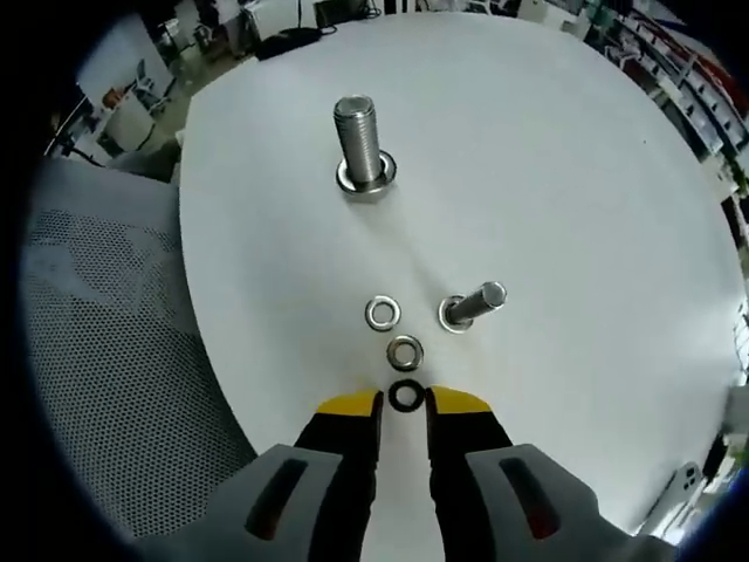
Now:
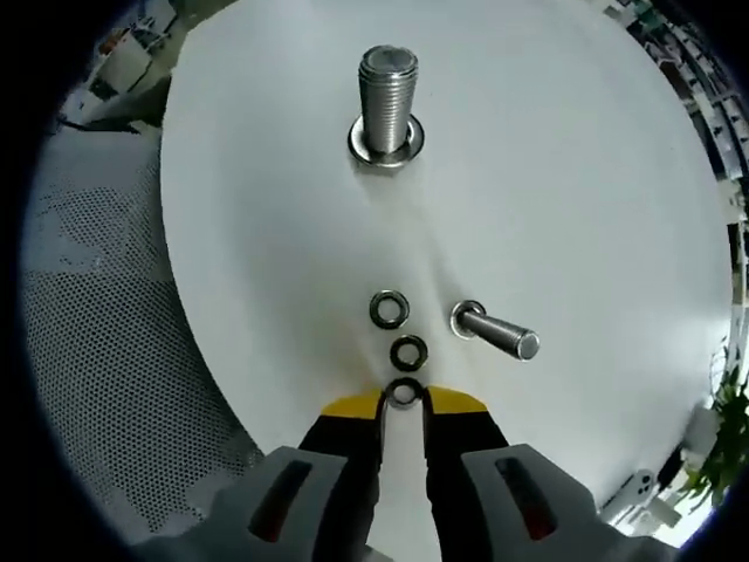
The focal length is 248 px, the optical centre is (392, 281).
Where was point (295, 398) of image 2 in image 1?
[300, 408]
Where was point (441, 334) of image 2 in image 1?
[434, 332]
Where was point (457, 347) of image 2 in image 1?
[451, 343]
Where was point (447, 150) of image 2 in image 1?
[420, 176]
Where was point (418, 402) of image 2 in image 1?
[421, 403]
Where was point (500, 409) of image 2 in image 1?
[508, 406]
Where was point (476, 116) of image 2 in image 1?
[442, 144]
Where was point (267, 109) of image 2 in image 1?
[270, 160]
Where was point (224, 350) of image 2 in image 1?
[234, 365]
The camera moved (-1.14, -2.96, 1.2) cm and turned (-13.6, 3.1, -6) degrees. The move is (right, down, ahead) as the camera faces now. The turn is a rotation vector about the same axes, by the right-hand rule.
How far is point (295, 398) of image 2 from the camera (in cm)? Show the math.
Match in image 1: (300, 408)
Lens distortion: too large to triangulate
Depth ≈ 12.2 cm
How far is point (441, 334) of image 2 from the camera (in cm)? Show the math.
Match in image 1: (434, 332)
Lens distortion: small
Without the rotation = (434, 332) rotated by (13.6, -3.1, 6) degrees = (417, 276)
Disparity in y = 276 - 334 = -58 px
Pixels from centre = 276 - 281 = -5 px
Depth = (focal length × move down - pixels from centre × move ahead) / disparity = (248 × (-2.96) - (-5) × 1.2) / (-58) = (-734.08 - (-6)) / (-58) = -728.08 / (-58) = 12.6 cm
